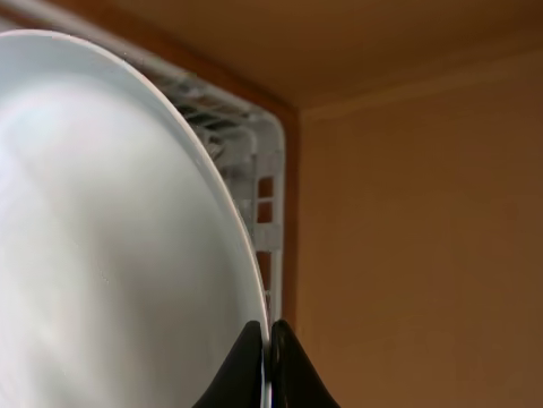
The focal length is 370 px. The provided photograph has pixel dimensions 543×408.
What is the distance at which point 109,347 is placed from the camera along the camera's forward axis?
0.394 feet

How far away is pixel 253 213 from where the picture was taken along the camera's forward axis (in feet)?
1.563

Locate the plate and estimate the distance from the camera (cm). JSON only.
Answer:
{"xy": [66, 227], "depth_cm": 12.4}

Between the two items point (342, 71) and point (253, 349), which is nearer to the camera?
point (253, 349)

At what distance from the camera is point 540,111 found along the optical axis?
45.1 centimetres

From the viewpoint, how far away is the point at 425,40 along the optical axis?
1.495ft

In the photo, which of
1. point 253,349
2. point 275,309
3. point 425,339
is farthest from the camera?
point 425,339

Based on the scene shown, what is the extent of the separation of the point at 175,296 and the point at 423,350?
0.486m

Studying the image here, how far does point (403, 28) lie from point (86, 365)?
0.462m

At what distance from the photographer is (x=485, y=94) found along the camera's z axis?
48.6cm

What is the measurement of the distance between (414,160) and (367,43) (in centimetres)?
17.9

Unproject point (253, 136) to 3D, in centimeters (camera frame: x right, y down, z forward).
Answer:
(-2.3, -8.8, 48.2)

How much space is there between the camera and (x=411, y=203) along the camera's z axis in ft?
1.747

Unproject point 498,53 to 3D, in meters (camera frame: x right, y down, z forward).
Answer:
(0.288, -0.190, 0.466)

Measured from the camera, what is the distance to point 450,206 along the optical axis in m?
0.502

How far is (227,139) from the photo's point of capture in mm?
479

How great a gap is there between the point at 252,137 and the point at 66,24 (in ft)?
0.843

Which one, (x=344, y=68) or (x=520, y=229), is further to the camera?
(x=344, y=68)
